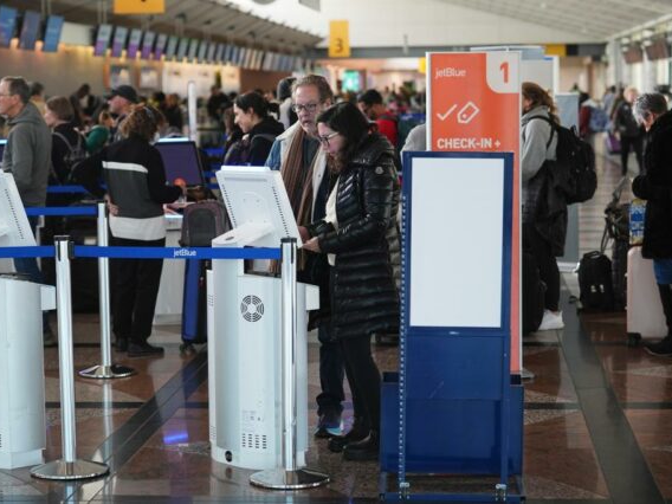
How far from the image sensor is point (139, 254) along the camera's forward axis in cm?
517

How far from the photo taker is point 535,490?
478 cm

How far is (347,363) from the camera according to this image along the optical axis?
5.06 meters

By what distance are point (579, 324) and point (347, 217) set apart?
3980mm

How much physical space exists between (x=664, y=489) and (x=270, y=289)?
1.63 metres

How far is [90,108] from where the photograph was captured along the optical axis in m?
18.3

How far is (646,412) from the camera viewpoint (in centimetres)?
607

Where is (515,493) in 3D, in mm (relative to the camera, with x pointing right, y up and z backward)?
(633, -854, -4597)

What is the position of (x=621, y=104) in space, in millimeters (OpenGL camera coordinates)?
(5216, 2689, -23774)

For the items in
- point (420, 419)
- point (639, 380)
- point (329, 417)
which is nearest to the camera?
point (420, 419)

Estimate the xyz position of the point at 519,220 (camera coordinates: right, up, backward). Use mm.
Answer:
(814, 139, -5762)

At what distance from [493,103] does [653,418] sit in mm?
1615

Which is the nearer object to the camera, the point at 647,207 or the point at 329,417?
the point at 329,417

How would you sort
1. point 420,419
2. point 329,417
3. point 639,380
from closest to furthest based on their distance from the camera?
point 420,419
point 329,417
point 639,380

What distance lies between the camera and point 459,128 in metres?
5.74

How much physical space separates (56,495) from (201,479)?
548mm

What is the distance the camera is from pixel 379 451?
5.12 meters

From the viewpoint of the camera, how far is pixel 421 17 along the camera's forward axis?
5027 centimetres

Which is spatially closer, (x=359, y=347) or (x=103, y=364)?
(x=359, y=347)

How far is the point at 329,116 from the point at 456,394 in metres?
1.15

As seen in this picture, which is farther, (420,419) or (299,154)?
(299,154)

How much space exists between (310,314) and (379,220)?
732 mm

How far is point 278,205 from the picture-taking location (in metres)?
4.74
